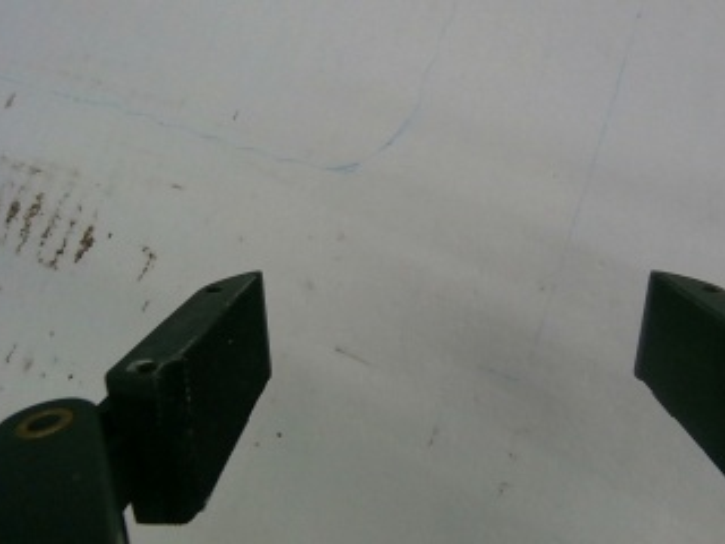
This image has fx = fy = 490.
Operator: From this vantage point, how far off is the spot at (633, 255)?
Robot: 16.0 cm
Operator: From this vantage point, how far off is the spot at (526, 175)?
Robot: 17.7 cm
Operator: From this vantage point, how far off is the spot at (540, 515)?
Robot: 15.0 cm
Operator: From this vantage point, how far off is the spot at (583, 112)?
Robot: 17.6 cm
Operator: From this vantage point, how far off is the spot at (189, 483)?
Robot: 7.3 cm
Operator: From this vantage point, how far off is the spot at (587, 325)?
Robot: 15.9 cm
